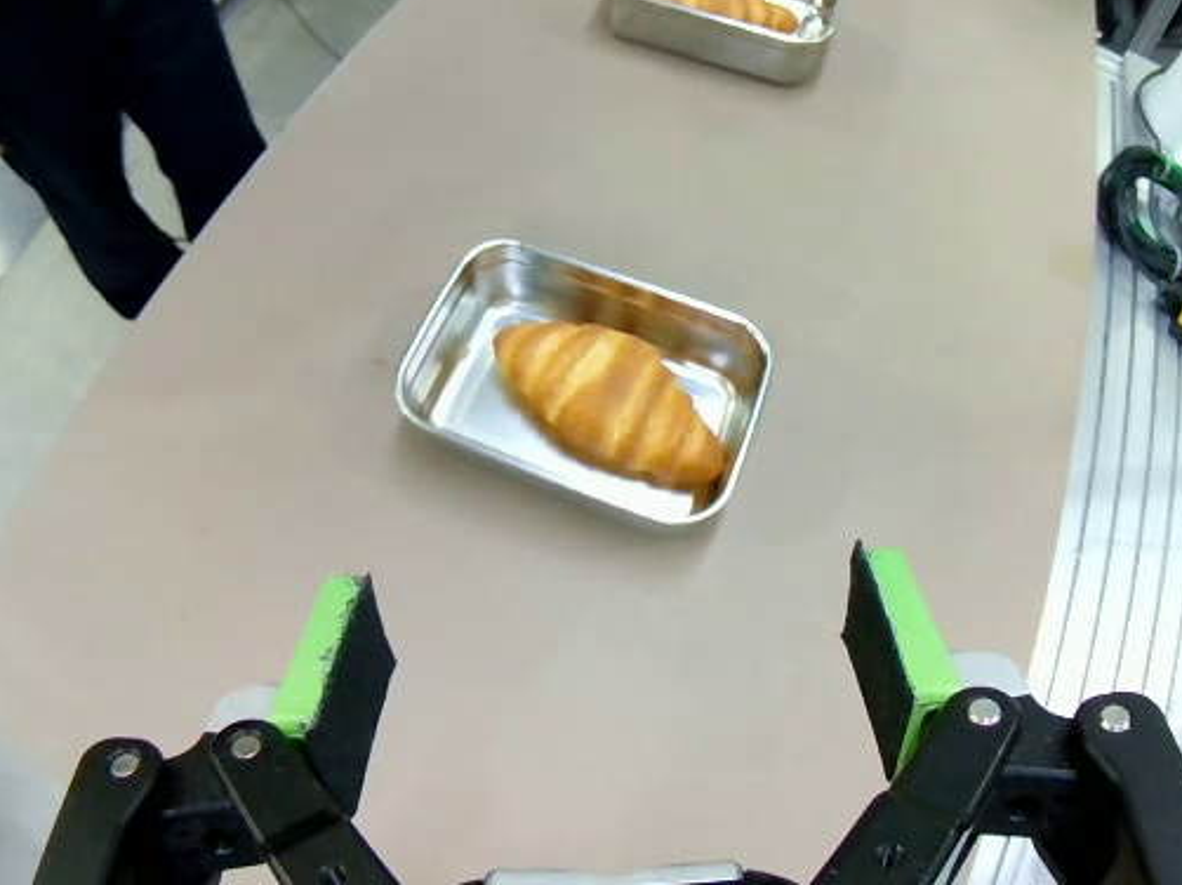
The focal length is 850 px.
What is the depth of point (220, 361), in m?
0.502
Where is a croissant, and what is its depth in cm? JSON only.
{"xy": [599, 389], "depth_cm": 45.9}
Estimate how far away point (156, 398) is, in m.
0.487
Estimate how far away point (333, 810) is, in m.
0.086
